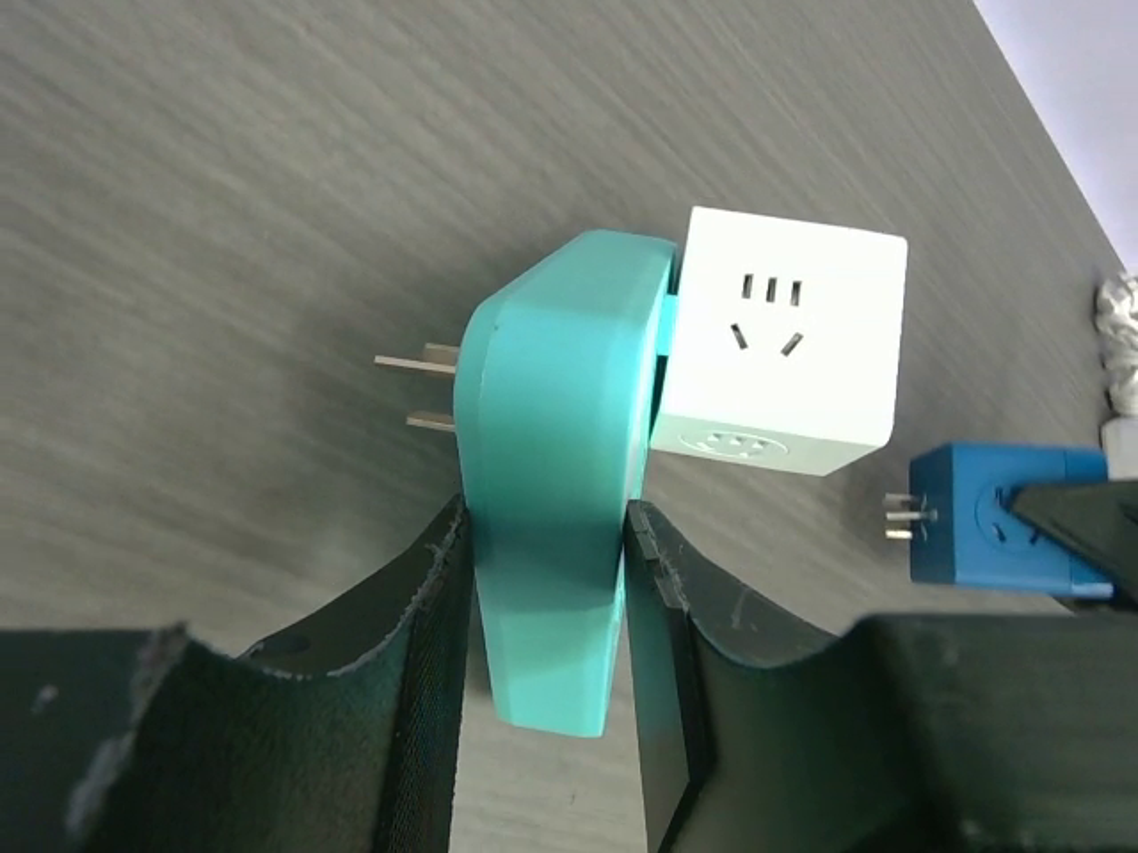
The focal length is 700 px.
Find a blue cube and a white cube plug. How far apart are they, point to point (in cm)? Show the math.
Blue cube: at (969, 542), depth ≈ 27.6 cm
White cube plug: at (779, 381), depth ≈ 17.3 cm
Difference in the image plane ≈ 12.2 cm
Depth difference = 27.6 - 17.3 = 10.3 cm
Distance = √(difference in the image plane² + depth difference²) = √(12.2² + 10.3²) = 16.0 cm
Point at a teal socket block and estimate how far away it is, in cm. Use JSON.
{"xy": [555, 374], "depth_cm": 11.8}
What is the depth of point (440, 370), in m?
0.196
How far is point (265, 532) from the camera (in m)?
0.174
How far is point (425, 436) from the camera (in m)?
0.202
